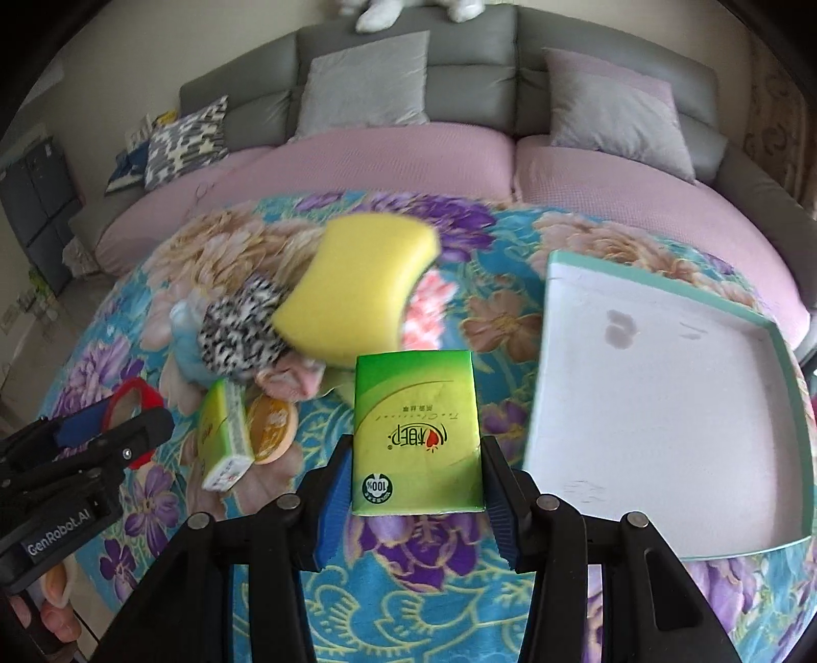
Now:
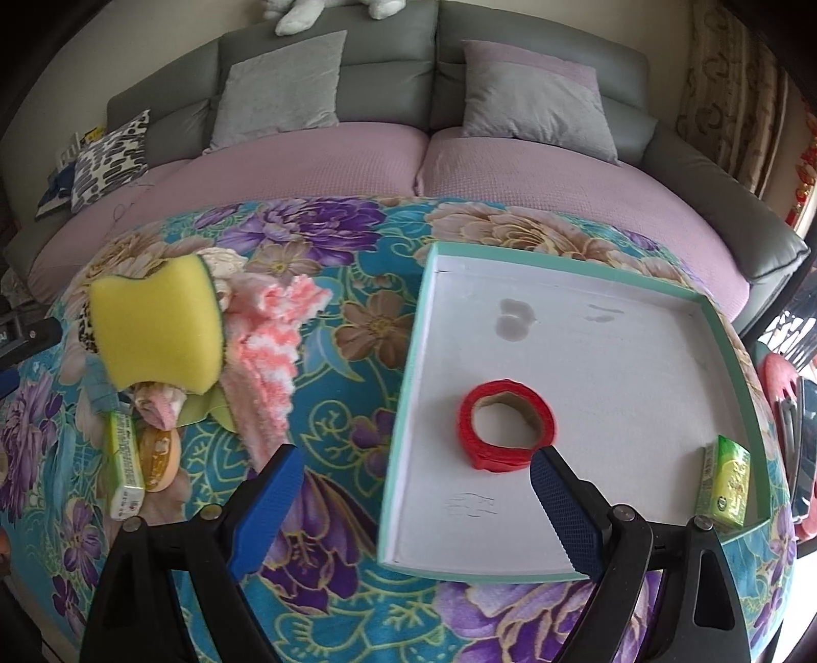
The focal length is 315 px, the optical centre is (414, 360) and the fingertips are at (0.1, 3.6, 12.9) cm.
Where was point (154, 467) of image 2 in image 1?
[265, 439]
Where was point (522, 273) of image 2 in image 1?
[626, 287]
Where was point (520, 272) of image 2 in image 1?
[625, 287]
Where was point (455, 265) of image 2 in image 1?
[570, 274]
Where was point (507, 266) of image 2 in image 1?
[614, 280]
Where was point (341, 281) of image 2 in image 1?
[462, 276]
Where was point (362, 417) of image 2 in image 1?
[493, 405]
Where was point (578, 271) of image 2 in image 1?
[672, 290]
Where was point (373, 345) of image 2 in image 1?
[500, 339]
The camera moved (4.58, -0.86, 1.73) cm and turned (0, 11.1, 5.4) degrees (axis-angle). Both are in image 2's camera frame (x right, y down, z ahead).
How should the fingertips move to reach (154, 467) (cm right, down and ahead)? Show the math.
In image 1: (265, 439)
Lens distortion: too large to triangulate
Depth by eye ~ 14.3 cm
Right of the camera ~ -16.9 cm
Down from the camera ~ 7.0 cm
Offset = (right, down, depth) - fingertips = (-16.9, 7.0, 14.3) - (0.1, 3.6, 12.9) = (-17.0, 3.4, 1.4) cm
Is that point where the fingertips would close? no
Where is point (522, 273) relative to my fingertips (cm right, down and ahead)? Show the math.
In image 1: (626, 287)
Lens distortion: too large to triangulate
Depth by eye ~ 24.9 cm
Right of the camera ~ 9.2 cm
Down from the camera ~ -7.4 cm
Offset = (right, down, depth) - fingertips = (9.2, -7.4, 24.9) - (0.1, 3.6, 12.9) = (9.1, -11.0, 12.0) cm
Is that point where the fingertips would close? no
